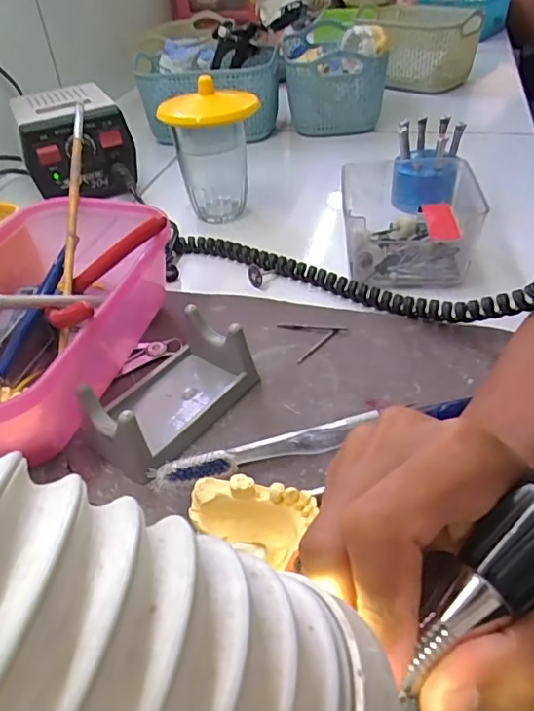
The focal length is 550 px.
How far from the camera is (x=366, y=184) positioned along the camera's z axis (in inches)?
17.36

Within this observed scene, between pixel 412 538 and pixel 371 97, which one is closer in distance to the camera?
pixel 412 538

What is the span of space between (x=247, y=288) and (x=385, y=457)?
0.27m

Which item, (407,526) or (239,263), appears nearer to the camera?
(407,526)

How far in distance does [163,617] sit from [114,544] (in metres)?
0.01

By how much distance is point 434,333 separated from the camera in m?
0.36

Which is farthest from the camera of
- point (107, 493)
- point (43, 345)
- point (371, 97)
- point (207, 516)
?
point (371, 97)

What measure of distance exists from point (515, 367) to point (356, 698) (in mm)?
211

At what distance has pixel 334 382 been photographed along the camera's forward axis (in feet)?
1.09

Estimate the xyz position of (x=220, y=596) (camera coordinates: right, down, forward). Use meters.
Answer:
(-0.008, 0.043, 0.099)

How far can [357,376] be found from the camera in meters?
0.33

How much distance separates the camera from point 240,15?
916 mm

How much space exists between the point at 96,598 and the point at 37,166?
517 millimetres

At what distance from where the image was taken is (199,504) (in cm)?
23.9

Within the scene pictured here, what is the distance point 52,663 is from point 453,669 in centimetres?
10.8

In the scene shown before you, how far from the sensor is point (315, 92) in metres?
0.61

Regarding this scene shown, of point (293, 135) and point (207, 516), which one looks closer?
point (207, 516)

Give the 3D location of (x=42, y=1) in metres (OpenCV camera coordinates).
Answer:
(-0.332, -0.524, 0.812)

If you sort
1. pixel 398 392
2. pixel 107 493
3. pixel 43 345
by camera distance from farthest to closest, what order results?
pixel 43 345
pixel 398 392
pixel 107 493

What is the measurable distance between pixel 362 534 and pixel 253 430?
16.7 centimetres

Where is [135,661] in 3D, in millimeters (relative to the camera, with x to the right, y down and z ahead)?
(-20, 47, 84)

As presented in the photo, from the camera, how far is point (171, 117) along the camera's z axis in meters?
0.44

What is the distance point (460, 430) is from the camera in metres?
0.16
